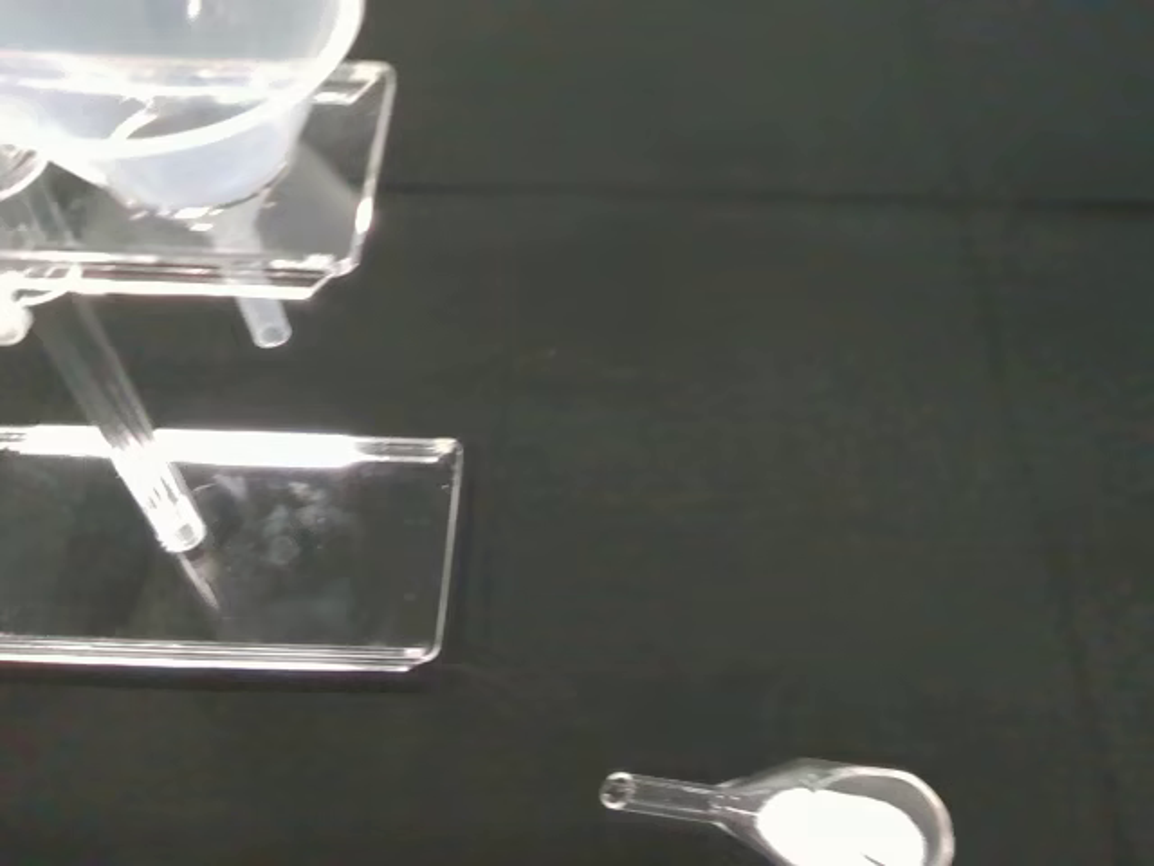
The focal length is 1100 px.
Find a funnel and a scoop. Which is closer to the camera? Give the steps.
Funnel: at (172, 100), depth ≈ 26.8 cm
Scoop: at (803, 819), depth ≈ 34.8 cm
Compare the depths: 26.8 < 34.8
Closer to the camera: funnel
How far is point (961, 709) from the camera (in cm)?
38.1
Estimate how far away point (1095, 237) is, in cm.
52.6
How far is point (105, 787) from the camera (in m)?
0.362
